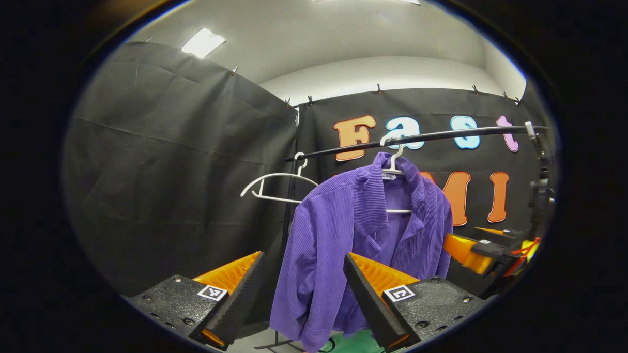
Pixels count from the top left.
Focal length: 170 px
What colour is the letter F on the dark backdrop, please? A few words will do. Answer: It's orange.
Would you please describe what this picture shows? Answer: A fisheye view shows a gripper's black and orange fingers in front of a purple garment hanging from a black rail, with dark curtains and colourful letters behind it.
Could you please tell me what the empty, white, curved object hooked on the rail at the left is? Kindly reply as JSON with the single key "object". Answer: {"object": "clothes hanger"}
What's the range from the camera to the surface at (x=343, y=75)? (in inches) No need to be exact. Answer: 73 inches
Guess how far the black rail near (x=417, y=137) is from the lens. (in inches) No need to be exact. Answer: 12 inches
